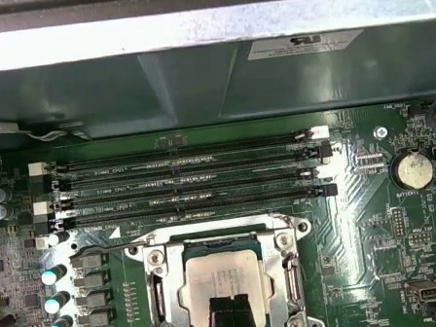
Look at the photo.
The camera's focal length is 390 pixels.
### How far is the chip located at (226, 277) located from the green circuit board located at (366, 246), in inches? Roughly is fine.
3 inches

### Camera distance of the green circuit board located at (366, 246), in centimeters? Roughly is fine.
22 centimeters

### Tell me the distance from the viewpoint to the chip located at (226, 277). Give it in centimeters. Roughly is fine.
20 centimeters

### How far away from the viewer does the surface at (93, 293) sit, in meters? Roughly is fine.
0.20 meters

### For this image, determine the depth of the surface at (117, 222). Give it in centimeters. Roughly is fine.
21 centimeters

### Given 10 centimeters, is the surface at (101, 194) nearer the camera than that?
no

